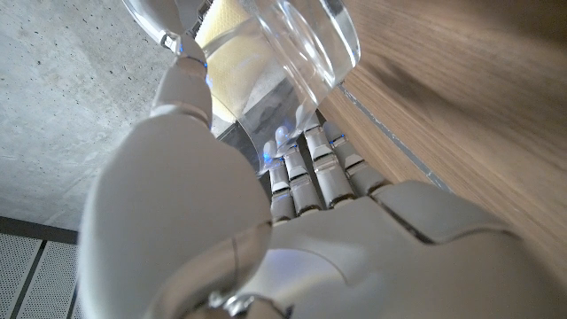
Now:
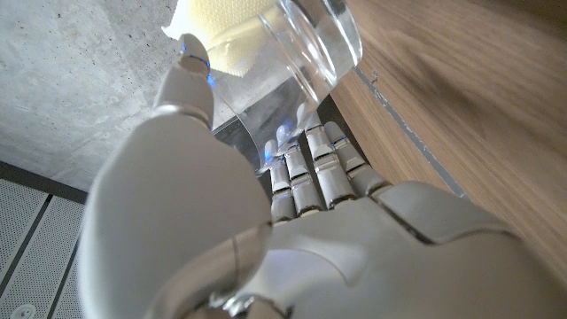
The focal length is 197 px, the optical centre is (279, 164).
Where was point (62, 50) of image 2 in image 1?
[45, 94]
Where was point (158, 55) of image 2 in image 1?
[140, 86]
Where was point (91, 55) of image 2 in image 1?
[74, 95]
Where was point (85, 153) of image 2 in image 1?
[77, 193]
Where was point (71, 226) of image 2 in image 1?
[69, 269]
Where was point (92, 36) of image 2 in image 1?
[74, 77]
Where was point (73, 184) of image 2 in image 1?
[67, 226]
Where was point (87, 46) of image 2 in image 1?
[69, 88]
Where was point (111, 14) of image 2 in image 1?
[90, 54]
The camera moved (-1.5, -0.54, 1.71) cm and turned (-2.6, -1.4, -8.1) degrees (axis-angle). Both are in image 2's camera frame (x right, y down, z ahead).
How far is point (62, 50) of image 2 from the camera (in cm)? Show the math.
Match in image 1: (45, 94)
Lens distortion: small, but non-square pixels can throw off triangulation
Estimated depth: about 69.6 cm
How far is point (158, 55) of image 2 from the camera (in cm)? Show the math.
Match in image 1: (140, 86)
Lens distortion: small, but non-square pixels can throw off triangulation
Estimated depth: about 77.3 cm
